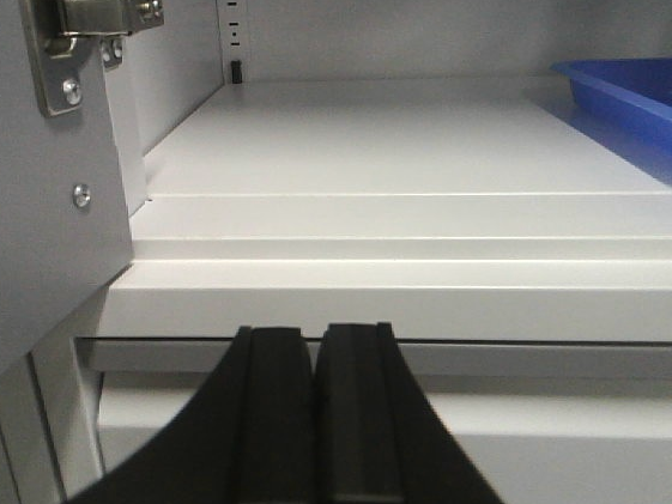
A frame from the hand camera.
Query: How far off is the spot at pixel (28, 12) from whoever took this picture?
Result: 18.0 cm from the camera.
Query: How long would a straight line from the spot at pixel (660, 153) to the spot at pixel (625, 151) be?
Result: ~1.8 cm
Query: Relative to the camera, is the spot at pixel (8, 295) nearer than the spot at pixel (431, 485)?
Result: No.
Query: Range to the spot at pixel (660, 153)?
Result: About 35.9 cm from the camera.
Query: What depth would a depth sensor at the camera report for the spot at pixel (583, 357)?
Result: 24.6 cm.
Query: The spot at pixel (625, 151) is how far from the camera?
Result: Around 36.7 cm.
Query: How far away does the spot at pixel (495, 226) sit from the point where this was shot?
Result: It's 27.1 cm away.
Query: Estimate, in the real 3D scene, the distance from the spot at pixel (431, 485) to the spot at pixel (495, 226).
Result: I get 20.8 cm.
